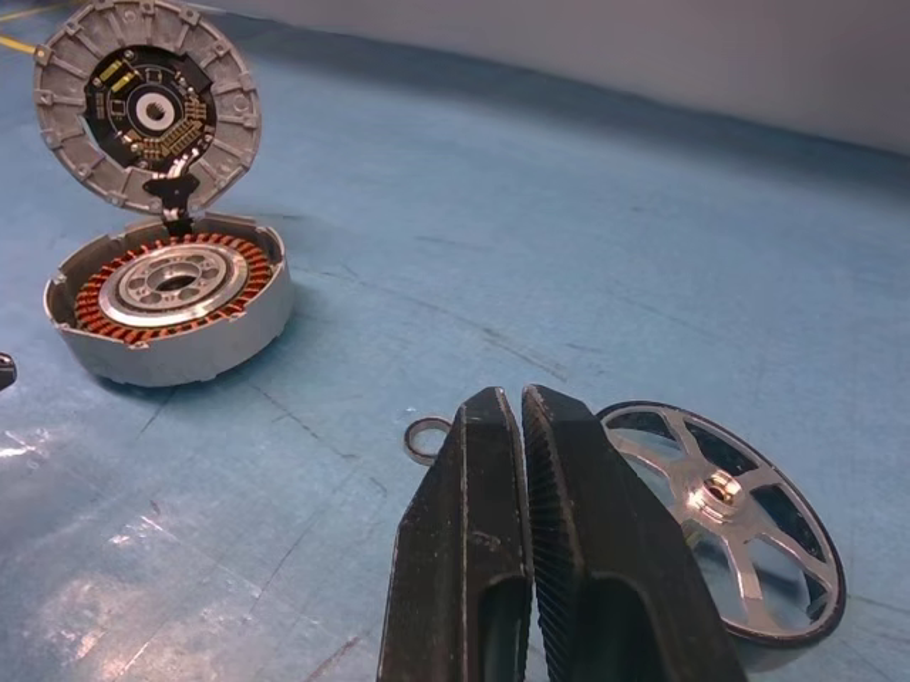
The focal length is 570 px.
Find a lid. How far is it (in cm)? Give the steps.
Pixel: (147, 98)
Endpoints: (71, 173), (223, 36)
Span in pixels = sqrt((223 - 71)**2 + (173 - 36)**2) = 205 px
True span ~ 9.6 cm
Depth = focal length * true span / span in pixels = 570 * 9.6 / 205 = 26.7 cm
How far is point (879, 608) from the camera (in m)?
0.18
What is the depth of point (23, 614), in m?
0.17
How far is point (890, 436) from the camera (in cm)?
23.3
